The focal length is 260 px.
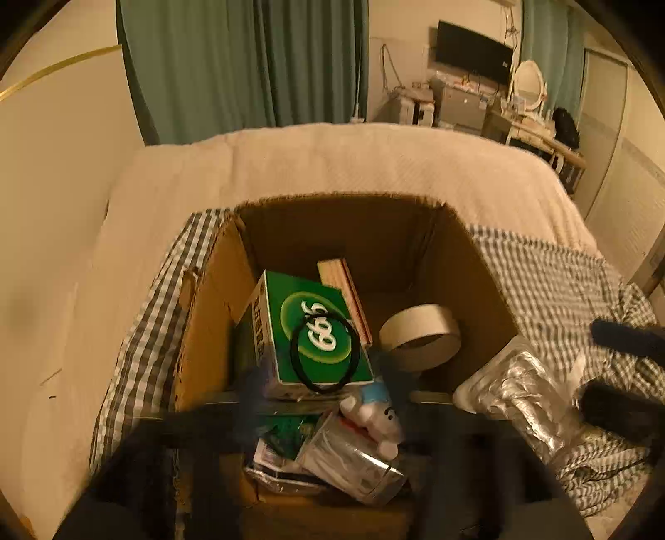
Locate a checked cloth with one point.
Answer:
(552, 282)

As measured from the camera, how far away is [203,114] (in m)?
1.00

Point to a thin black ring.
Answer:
[323, 353]

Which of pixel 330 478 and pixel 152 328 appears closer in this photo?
pixel 330 478

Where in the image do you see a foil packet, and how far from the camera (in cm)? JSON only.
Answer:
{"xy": [353, 460], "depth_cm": 16.4}

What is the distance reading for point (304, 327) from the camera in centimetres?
16.2

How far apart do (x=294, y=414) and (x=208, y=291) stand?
11.7 centimetres

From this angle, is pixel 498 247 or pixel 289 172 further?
pixel 289 172

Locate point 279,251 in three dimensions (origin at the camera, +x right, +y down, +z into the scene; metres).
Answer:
(-0.046, -0.034, 0.262)

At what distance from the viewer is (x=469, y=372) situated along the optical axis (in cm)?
18.7

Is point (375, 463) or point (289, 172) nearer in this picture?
point (375, 463)

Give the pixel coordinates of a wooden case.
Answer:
(344, 282)

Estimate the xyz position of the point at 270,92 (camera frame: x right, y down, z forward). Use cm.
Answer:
(-44.8, -164.7, 170.5)

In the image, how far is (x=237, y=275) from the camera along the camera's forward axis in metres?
0.23

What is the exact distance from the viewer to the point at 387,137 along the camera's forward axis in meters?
0.50

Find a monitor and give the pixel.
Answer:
(474,50)

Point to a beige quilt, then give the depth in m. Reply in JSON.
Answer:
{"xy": [333, 162], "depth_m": 0.455}

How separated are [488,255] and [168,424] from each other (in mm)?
446

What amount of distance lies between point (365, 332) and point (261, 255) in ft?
0.44

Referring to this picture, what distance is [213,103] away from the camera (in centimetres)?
106.7

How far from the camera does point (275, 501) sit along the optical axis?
0.17 metres

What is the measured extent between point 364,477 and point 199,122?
1.43 metres

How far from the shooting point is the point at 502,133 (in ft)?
4.60
